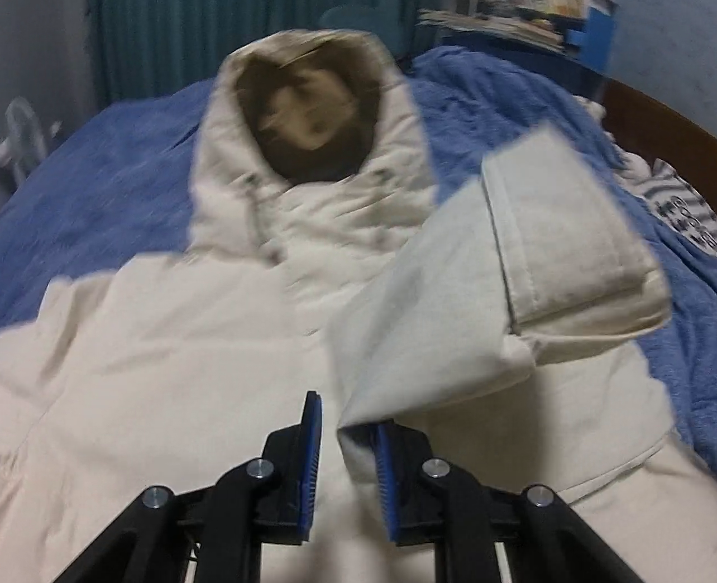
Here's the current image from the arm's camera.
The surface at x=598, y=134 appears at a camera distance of 699 mm.
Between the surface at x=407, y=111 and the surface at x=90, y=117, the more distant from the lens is the surface at x=90, y=117.
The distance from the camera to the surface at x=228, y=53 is 1703 mm.
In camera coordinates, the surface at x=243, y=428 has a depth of 192 mm.
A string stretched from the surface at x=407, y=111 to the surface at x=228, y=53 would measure 2111 mm.
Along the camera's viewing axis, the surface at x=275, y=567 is 131 mm out.
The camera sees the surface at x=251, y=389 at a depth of 214 mm.
